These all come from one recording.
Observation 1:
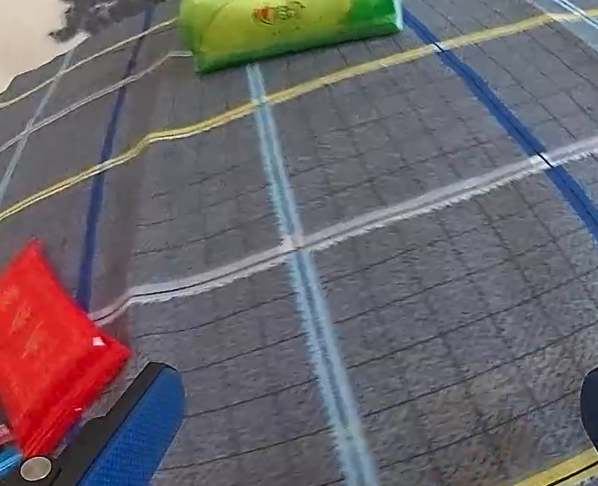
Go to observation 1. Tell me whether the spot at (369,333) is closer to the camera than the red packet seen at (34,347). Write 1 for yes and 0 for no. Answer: 1
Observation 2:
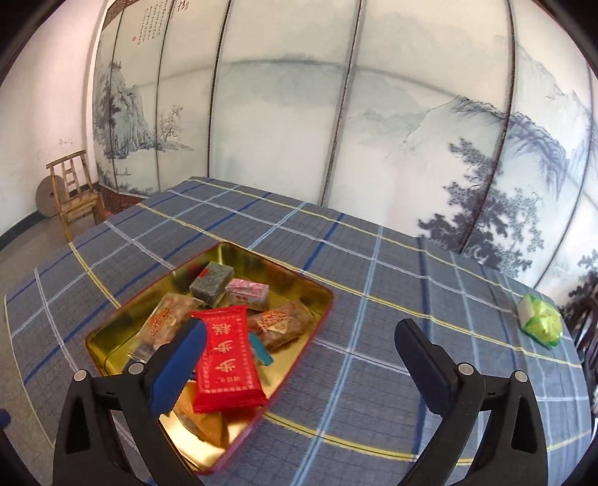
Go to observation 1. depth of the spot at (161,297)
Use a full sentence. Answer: Relative to the camera, the spot at (161,297) sits at a depth of 0.181 m.
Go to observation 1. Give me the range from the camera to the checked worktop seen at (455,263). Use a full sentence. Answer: Measured from the camera, the checked worktop seen at (455,263) is 0.152 m away.
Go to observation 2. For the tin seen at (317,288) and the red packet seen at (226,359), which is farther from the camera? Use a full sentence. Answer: Out of the tin seen at (317,288) and the red packet seen at (226,359), the one further from the camera is the tin.
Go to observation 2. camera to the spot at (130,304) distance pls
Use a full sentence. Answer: The z-distance from the camera to the spot at (130,304) is 0.196 m.
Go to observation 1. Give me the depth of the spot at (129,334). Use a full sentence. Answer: Along the camera's viewing axis, the spot at (129,334) is 0.173 m out.
